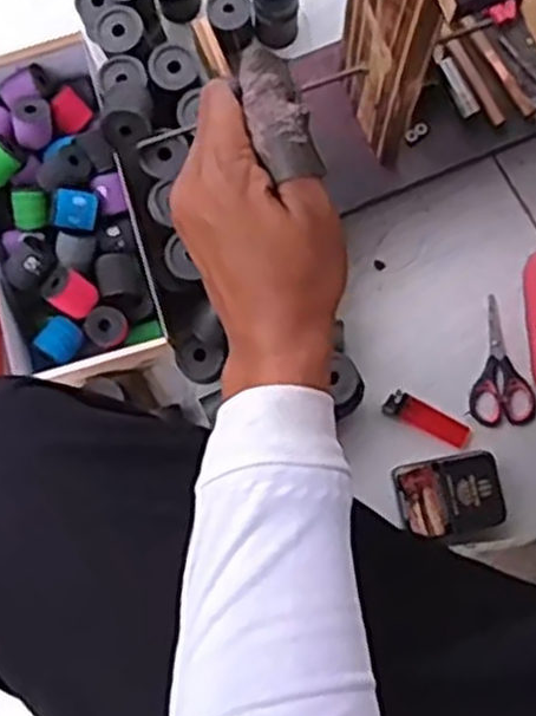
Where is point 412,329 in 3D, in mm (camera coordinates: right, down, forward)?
(136, -27, 843)

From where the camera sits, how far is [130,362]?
2.631ft

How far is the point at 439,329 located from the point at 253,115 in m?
0.46

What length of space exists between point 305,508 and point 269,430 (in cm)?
4.0

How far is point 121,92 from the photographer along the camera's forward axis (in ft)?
2.54

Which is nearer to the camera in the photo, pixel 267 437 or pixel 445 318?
pixel 267 437

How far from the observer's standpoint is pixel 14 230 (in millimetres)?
802

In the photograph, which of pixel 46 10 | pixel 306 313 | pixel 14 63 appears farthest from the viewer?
pixel 46 10

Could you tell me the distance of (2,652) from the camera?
47.2cm

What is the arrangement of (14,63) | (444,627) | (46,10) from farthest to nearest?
(46,10) → (14,63) → (444,627)

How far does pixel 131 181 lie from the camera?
30.12 inches

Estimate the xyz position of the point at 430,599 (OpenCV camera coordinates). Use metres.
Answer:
(0.094, 0.140, 0.524)

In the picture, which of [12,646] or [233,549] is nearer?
[233,549]

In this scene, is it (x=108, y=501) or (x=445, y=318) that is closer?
(x=108, y=501)

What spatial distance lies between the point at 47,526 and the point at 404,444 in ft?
1.44

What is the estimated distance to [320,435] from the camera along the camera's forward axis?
43.7 cm

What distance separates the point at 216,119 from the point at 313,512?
192mm

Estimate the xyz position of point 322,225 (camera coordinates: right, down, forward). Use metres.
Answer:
(0.027, -0.065, 0.434)

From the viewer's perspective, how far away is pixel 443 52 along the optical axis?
31.32 inches

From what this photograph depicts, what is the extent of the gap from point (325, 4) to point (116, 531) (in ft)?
2.03

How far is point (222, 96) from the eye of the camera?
16.99 inches

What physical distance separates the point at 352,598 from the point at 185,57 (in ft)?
1.73

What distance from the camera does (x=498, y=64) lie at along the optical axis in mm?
801
